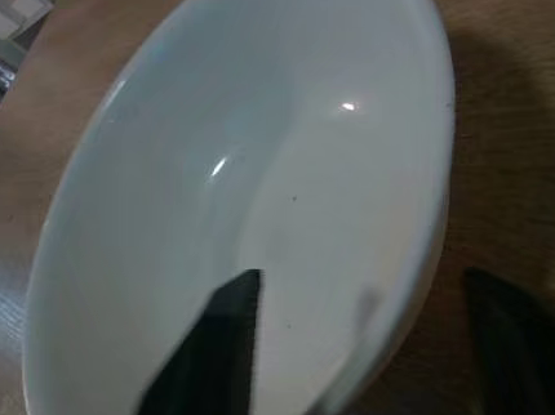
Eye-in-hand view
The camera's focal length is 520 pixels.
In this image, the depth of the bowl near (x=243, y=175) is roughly 8 in.
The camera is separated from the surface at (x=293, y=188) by 7 in.
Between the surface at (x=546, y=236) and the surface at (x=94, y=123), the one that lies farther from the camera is the surface at (x=94, y=123).
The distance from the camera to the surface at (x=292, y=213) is 7 in.
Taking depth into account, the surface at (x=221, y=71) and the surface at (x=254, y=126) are 1 in apart.
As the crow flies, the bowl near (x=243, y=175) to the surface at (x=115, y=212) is 2 in.
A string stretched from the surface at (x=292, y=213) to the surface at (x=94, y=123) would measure 4 in.
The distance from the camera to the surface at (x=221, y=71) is 8 in.
